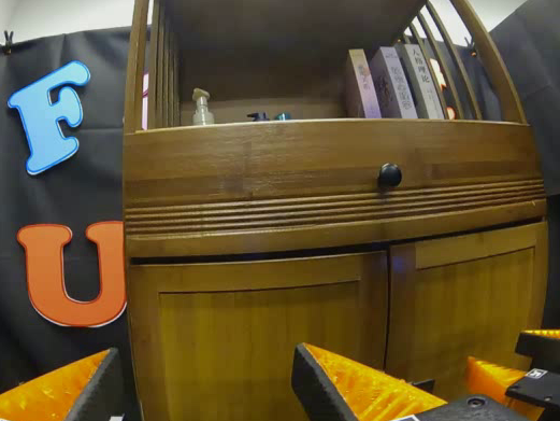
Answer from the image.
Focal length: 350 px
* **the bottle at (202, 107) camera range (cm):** 66.9
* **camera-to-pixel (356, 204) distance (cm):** 32.1
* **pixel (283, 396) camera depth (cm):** 31.0
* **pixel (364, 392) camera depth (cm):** 10.4
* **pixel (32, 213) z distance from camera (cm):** 64.0
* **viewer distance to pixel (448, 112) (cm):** 59.1
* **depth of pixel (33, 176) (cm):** 65.5
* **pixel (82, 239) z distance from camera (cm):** 65.7
